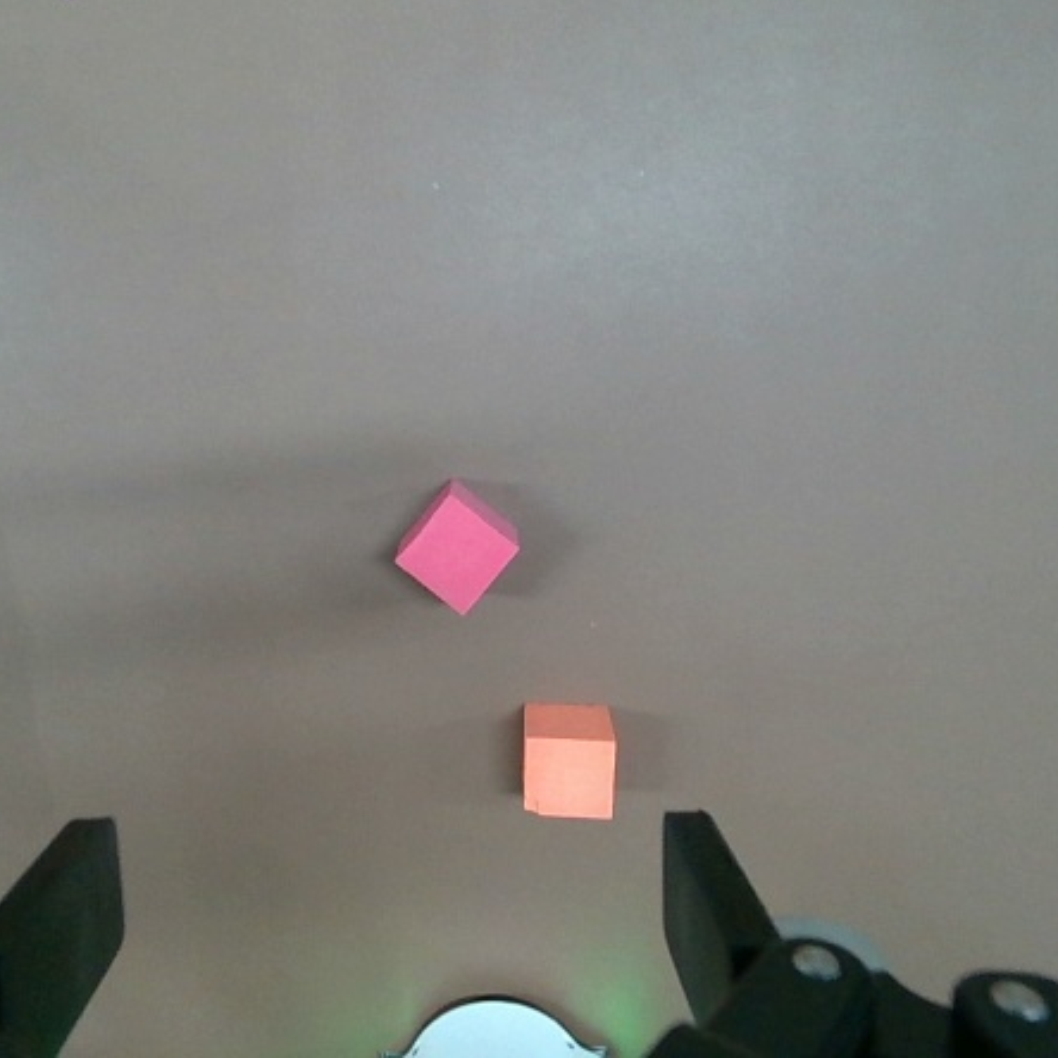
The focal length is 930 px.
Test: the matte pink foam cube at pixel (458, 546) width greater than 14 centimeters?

no

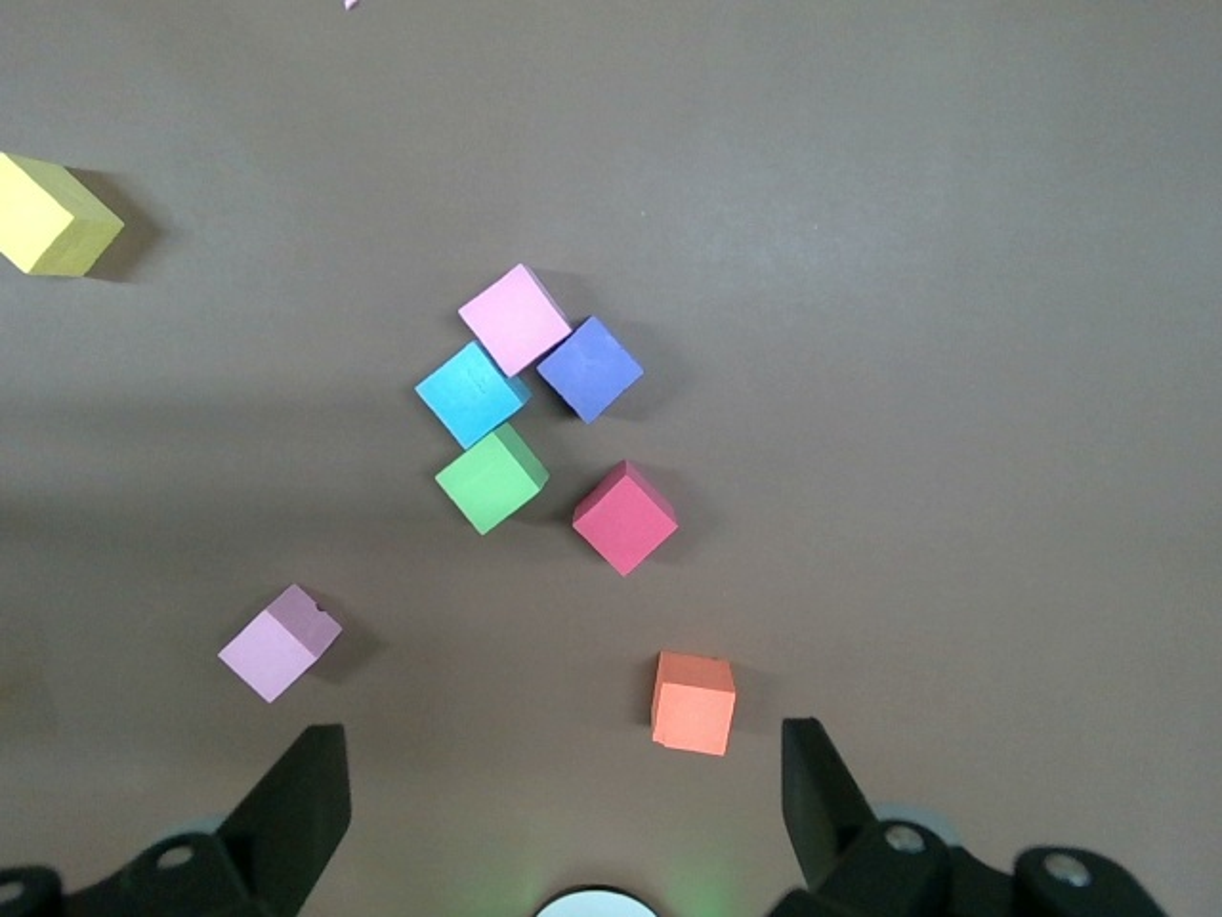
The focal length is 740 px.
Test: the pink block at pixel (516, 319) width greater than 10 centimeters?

no

